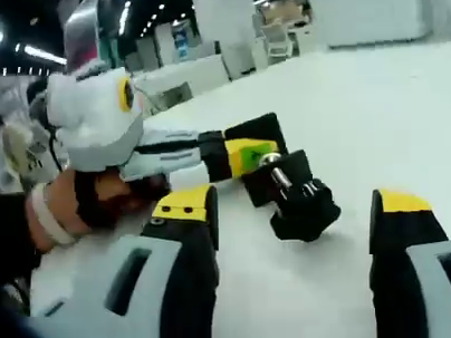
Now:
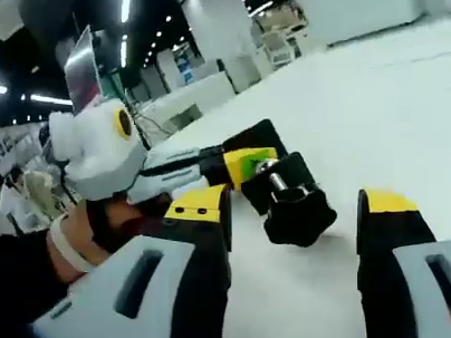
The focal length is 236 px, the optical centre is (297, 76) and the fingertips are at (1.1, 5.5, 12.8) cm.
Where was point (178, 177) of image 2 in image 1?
[176, 159]
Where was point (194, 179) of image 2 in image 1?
[193, 163]
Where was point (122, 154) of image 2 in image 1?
[120, 127]
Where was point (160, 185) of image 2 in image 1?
[157, 165]
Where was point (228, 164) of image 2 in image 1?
[229, 153]
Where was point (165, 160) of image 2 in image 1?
[163, 138]
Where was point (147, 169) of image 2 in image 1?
[144, 145]
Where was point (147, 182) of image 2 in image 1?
[144, 159]
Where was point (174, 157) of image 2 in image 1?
[172, 137]
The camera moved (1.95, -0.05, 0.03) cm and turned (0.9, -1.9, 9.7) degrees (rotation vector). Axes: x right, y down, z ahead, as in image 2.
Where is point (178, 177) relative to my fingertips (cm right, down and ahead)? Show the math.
In image 1: (176, 159)
Lens distortion: too large to triangulate
Estimated depth ≈ 15.1 cm
Right of the camera ≈ -9.1 cm
Down from the camera ≈ 7.7 cm
From the fingertips = (right, down, depth) − fingertips = (-9.1, 7.7, 15.1) − (1.1, 5.5, 12.8) = (-10.2, 2.2, 2.3) cm
Between the fingers? no
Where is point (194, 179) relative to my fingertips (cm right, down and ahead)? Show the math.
In image 1: (193, 163)
Lens distortion: too large to triangulate
Estimated depth ≈ 15.1 cm
Right of the camera ≈ -7.6 cm
Down from the camera ≈ 7.6 cm
From the fingertips = (right, down, depth) − fingertips = (-7.6, 7.6, 15.1) − (1.1, 5.5, 12.8) = (-8.7, 2.1, 2.3) cm
Between the fingers? no
